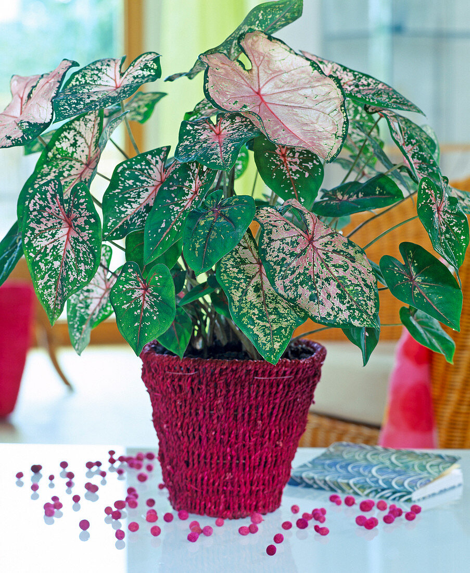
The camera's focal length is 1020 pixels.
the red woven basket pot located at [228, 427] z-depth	0.944 m
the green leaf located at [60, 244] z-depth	0.866 m
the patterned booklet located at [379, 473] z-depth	1.113 m
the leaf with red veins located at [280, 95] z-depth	0.857 m
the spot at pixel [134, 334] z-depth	0.843 m
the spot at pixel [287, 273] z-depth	0.832 m
